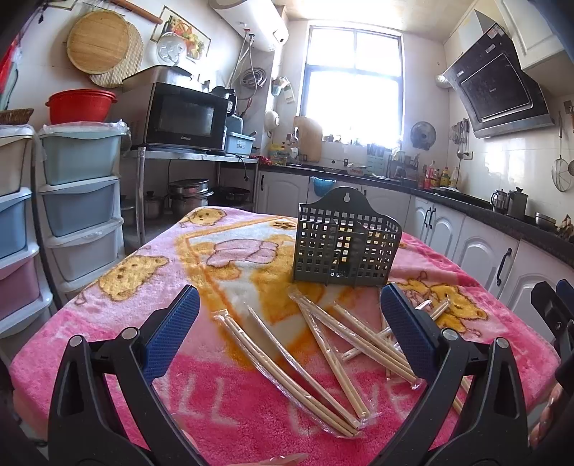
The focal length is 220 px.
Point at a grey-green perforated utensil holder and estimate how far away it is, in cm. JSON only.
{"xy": [346, 242], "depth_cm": 35.4}
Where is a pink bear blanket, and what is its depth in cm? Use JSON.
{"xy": [118, 315], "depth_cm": 20.7}
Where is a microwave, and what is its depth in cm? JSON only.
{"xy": [183, 118], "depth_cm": 77.0}
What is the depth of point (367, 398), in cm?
15.3
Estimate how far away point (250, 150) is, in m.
1.769
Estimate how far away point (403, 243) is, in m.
0.630
